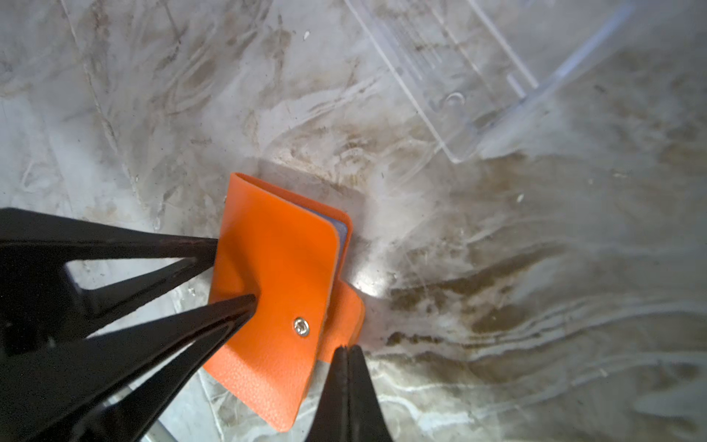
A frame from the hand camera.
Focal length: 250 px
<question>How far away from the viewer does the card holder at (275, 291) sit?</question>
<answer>12 centimeters</answer>
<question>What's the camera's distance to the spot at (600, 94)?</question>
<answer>8 centimeters</answer>
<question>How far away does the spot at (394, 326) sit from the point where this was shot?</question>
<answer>11 centimeters</answer>
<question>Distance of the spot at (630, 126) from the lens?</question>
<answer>8 centimeters</answer>
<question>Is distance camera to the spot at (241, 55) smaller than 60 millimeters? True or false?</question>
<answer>false</answer>
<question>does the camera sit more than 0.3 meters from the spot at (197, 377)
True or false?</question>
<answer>false</answer>
